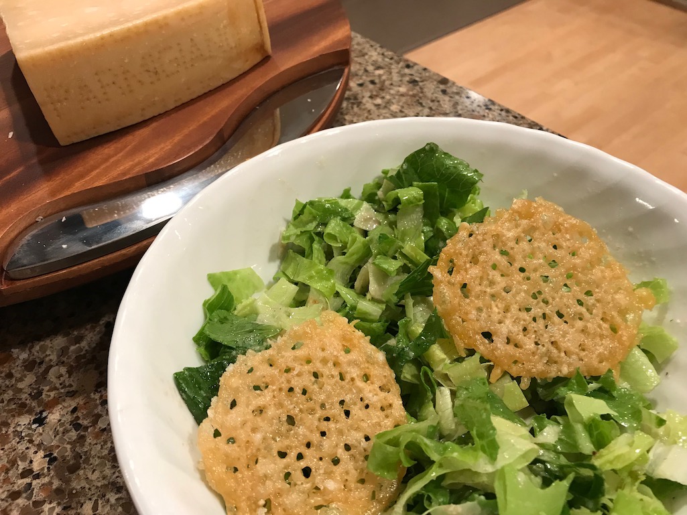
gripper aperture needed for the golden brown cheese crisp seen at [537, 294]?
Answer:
About 8.7cm
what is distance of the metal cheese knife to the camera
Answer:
About 36.9cm
